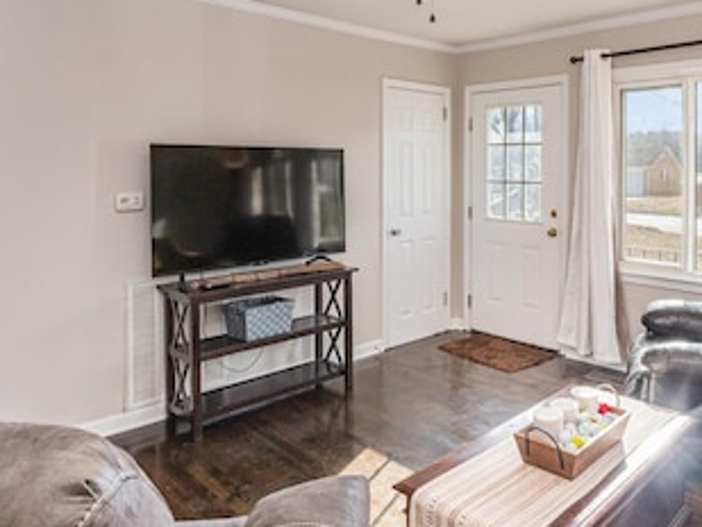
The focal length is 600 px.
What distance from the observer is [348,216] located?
4535 mm

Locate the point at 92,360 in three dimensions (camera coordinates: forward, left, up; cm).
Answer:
(368, 132, -48)

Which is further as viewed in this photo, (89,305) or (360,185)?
(360,185)

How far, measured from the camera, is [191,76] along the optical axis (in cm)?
374

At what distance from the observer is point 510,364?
429cm

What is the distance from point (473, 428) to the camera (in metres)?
3.38

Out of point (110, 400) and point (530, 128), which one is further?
point (530, 128)

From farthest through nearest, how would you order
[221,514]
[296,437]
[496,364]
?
[496,364], [296,437], [221,514]

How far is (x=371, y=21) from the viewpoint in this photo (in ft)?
13.8

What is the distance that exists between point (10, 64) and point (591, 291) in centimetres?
365

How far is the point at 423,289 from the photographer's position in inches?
200

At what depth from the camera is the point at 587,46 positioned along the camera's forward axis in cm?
398

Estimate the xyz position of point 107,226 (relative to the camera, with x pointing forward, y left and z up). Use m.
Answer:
(3.62, 1.26, 0.24)

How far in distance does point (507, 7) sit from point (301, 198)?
73.9 inches

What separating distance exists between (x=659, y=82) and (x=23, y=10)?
3710 millimetres

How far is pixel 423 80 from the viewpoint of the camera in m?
4.82

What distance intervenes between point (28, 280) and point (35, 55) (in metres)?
1.12

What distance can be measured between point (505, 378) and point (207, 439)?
1.84 meters

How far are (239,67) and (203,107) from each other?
0.37m

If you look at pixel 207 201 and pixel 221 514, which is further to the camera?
pixel 207 201

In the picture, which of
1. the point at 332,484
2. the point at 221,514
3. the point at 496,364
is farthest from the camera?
the point at 496,364

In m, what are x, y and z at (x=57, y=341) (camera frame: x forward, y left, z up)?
(3.56, 1.44, -0.36)

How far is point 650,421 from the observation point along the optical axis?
2.17m
